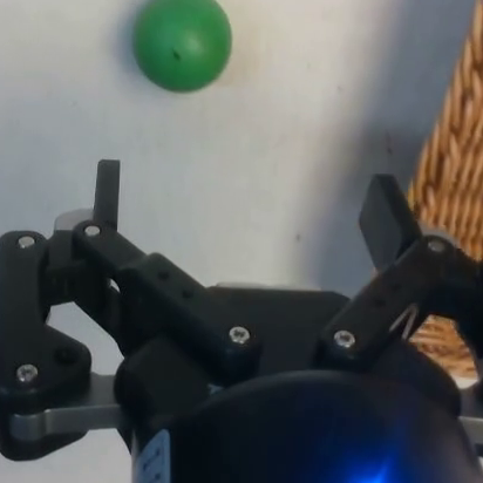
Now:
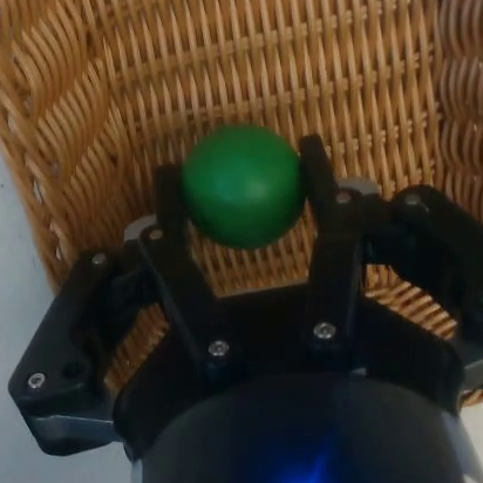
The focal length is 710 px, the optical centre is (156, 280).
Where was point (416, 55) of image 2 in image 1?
out of view
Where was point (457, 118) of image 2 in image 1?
out of view
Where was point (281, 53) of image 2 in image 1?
out of view
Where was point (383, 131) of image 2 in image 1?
out of view
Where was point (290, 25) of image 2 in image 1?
out of view
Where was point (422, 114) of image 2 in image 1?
out of view
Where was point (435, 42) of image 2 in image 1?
out of view
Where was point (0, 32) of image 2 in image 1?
out of view
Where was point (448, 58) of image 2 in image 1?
out of view
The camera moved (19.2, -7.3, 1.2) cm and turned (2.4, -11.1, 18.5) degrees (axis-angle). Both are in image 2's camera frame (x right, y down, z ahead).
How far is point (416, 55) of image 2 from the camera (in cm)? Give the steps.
Same point in image 1: out of view, so can't triangulate
Depth ≈ 27.4 cm
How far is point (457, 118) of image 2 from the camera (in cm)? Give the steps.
Same point in image 1: out of view, so can't triangulate
Depth ≈ 27.8 cm
